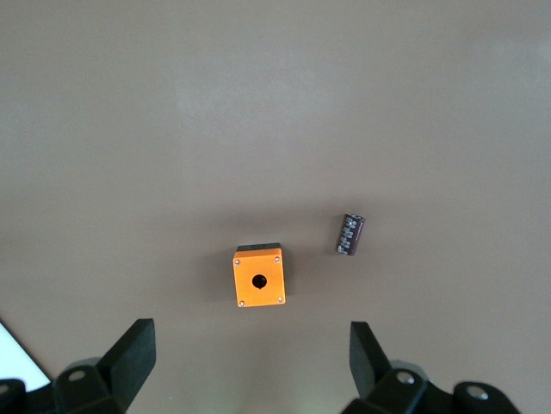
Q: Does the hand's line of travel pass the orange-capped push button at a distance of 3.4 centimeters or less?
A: No
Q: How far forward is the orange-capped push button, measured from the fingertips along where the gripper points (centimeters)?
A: Around 32.1 centimeters forward.
